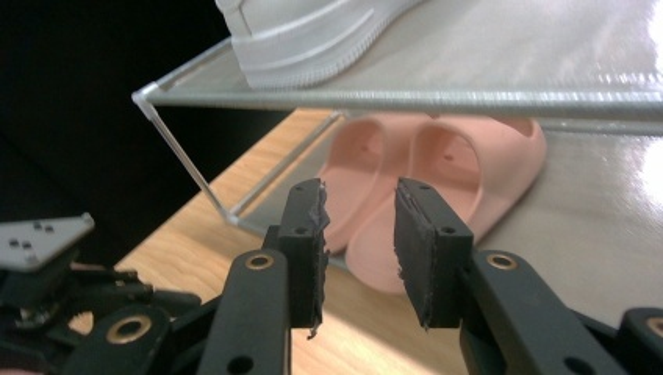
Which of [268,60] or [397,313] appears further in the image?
[397,313]

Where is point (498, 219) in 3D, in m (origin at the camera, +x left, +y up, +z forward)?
(-0.147, -0.029, 0.297)

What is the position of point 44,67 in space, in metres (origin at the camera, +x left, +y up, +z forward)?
(0.776, 0.323, 0.916)

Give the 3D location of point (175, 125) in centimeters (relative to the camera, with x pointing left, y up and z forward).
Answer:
(54.7, 21.6, 120.0)

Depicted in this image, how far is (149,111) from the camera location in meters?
0.346

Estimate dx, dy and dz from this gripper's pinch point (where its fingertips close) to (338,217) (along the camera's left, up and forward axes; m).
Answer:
(0.001, -0.025, 0.225)

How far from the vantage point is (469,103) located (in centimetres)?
14.6

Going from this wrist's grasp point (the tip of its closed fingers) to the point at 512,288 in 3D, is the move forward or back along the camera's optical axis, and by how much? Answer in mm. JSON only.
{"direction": "back", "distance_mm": 51}

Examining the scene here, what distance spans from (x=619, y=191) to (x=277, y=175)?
15.08 inches

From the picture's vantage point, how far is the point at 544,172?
1.084ft

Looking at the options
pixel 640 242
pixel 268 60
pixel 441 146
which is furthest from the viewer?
pixel 441 146

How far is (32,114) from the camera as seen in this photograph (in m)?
0.931

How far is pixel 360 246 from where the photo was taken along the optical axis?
0.298 metres

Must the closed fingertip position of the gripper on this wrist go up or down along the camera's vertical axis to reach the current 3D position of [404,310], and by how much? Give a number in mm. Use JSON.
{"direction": "down", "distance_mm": 95}

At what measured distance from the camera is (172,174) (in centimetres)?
124.0

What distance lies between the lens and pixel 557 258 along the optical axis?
26.4cm

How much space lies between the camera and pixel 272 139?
23.07 inches

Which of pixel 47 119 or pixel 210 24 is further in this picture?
pixel 210 24

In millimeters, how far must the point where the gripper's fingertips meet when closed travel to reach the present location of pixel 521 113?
81

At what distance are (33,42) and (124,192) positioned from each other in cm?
48.1

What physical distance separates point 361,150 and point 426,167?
8.5 cm

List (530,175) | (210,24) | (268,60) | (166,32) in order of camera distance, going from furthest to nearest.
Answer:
(210,24) → (166,32) → (530,175) → (268,60)

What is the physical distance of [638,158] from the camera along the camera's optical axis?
305mm

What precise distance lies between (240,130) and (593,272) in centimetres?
130.5

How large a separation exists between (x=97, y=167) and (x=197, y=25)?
23.19 inches

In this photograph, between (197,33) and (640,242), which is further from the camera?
(197,33)
